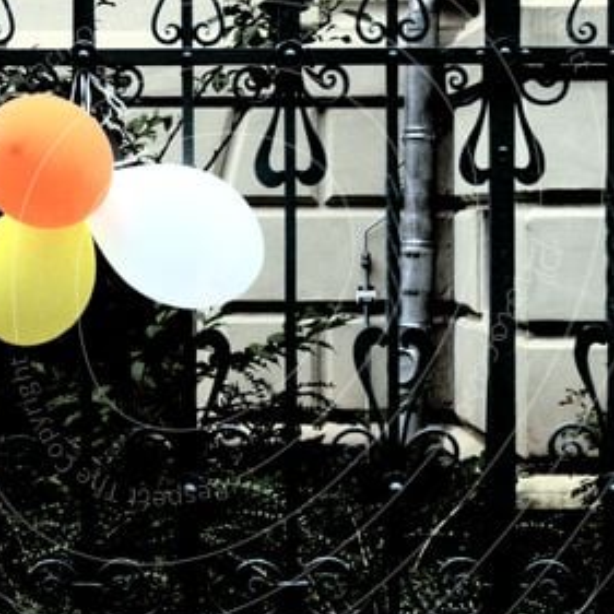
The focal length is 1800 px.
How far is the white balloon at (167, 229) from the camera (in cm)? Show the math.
Edge pixels: (92, 238), (265, 238)
Actual size ≈ 29.7 cm
Size in the image = 265 − 92 = 173 px
Depth = focal length × actual size / size in the image = 1800 × 29.7 / 173 = 309.0 cm
